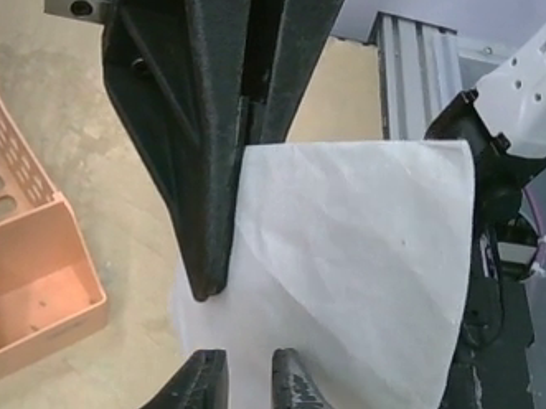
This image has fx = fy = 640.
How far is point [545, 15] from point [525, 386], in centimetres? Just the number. 45.6
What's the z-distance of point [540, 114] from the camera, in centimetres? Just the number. 44.5
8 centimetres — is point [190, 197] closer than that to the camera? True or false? false
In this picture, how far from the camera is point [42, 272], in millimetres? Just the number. 489
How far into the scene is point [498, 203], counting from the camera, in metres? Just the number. 0.501
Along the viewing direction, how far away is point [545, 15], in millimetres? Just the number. 762
